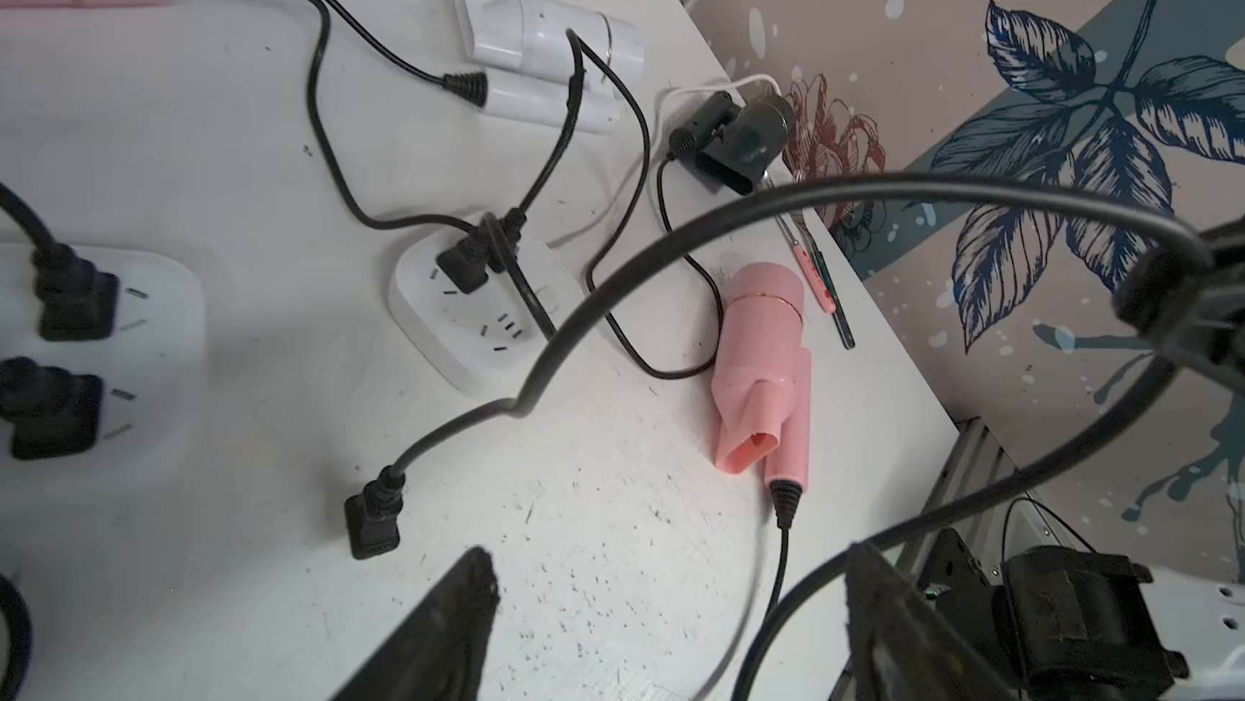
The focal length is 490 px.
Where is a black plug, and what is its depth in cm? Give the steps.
Location: (373, 507)
Edge pixels: (345, 511), (398, 514)
Size in the image = √((398 - 345)² + (514 - 511)²) = 53 px
Actual size ≈ 2.4 cm
Distance = focal length · actual size / size in the image = 490 · 2.4 / 53 = 22.2 cm
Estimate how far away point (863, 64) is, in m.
0.619
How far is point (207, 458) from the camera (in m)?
0.216
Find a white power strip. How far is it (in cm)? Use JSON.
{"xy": [479, 338], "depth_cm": 27.9}
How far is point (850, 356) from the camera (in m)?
0.535
